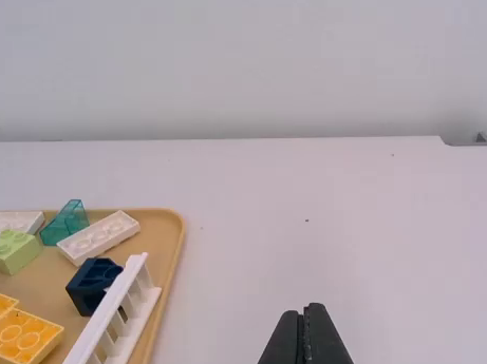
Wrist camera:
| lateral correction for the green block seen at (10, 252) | Left: 0.25 metres. |
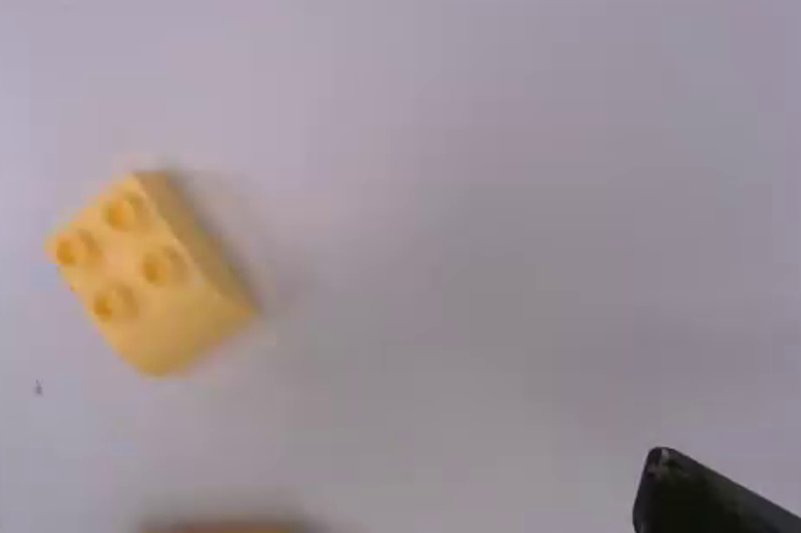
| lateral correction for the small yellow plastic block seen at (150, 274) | Left: 0.04 metres. |
